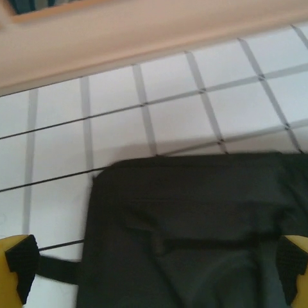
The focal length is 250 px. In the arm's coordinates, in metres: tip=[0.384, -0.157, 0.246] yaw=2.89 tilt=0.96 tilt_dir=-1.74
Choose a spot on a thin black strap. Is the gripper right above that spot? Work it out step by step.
Thin black strap: at (55, 265)
Where the gripper would land: (177, 279)
Offset right in the picture ≈ -0.157 m
Offset up in the picture ≈ 0.015 m
Picture right, in the arm's axes = (cos(yaw), sin(yaw)) = (cos(2.89), sin(2.89)) = (-0.969, 0.249)
Picture up, in the arm's axes = (-sin(yaw), cos(yaw)) = (-0.249, -0.969)
Move = offset right * picture right + offset up * picture up = -0.157 * (-0.969, 0.249) + 0.015 * (-0.249, -0.969) = (0.148, -0.054) m
New position = tip + move = (0.384, -0.157) + (0.148, -0.054) = (0.532, -0.211) m
Length of the move = sqrt(0.148^2 + (-0.054)^2) = 0.158 m
Lined up (within 0.02 m)? 0.158 >= 0.02, so no
